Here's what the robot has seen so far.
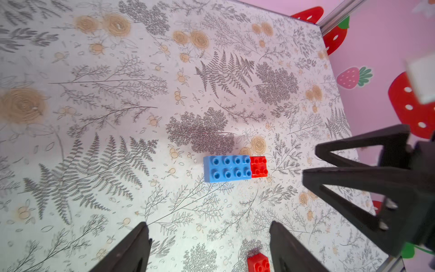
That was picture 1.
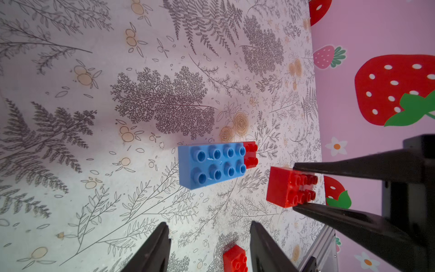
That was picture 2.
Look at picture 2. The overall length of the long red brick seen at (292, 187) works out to 5.0 centimetres.
